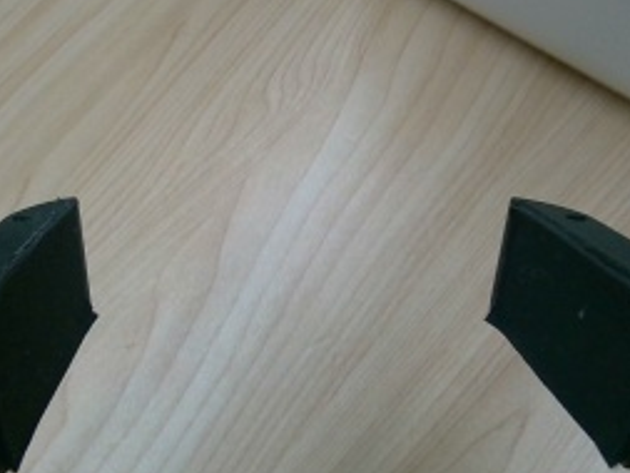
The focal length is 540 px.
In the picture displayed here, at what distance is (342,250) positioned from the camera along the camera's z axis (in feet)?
0.682

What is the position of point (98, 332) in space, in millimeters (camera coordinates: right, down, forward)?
(-88, 39, 210)

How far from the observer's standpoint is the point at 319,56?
9.91 inches

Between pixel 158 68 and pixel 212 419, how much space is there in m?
0.175

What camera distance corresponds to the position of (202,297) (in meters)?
0.209

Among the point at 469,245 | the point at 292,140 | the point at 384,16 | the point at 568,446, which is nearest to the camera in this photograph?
the point at 568,446

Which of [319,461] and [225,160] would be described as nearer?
[319,461]

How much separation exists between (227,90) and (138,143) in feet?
0.160

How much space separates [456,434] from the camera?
0.174 meters

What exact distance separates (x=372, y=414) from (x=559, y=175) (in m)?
0.110

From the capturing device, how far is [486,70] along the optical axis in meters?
0.232

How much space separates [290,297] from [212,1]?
0.172 metres

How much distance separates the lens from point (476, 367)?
0.182m

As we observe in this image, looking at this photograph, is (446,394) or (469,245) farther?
(469,245)

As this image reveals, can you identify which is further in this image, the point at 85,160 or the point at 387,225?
the point at 85,160

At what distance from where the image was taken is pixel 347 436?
0.586 feet

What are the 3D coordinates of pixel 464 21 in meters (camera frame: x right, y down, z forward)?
(0.064, -0.094, 0.246)

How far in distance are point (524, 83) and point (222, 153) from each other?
0.416 ft

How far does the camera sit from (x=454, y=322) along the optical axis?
0.189m

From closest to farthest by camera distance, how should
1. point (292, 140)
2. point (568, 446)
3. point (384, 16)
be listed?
1. point (568, 446)
2. point (292, 140)
3. point (384, 16)

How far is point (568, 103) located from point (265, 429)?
0.168 metres

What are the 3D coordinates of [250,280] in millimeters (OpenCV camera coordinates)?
(-26, 17, 209)

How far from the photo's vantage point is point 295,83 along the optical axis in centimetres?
24.7
